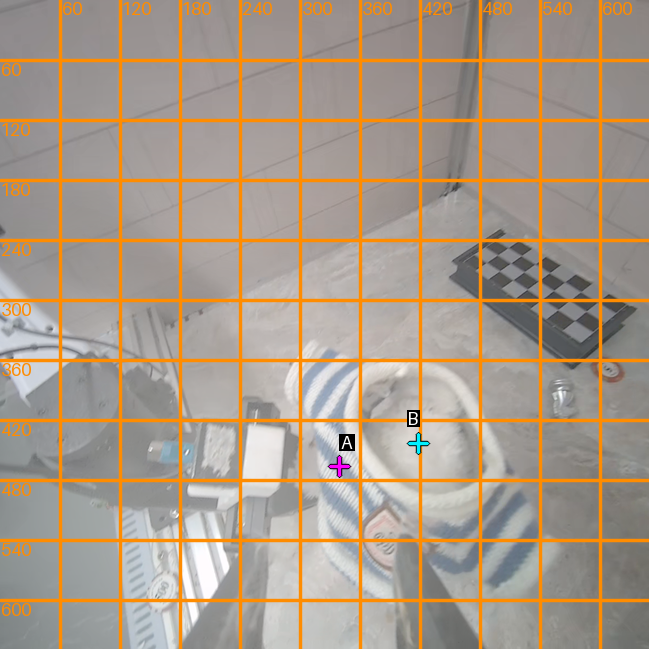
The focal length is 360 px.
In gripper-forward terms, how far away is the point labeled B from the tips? Roughly 107 mm
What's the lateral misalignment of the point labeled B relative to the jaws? 58 mm right
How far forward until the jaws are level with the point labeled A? Roughly 97 mm
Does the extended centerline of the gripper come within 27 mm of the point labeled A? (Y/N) N
